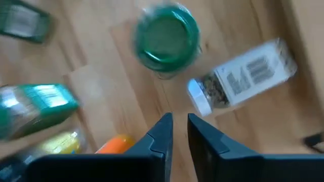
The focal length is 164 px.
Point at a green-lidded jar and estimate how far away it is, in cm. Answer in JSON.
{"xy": [166, 41], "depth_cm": 10.6}
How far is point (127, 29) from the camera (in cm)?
21.5
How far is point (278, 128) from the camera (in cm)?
21.1
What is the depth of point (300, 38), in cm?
15.9
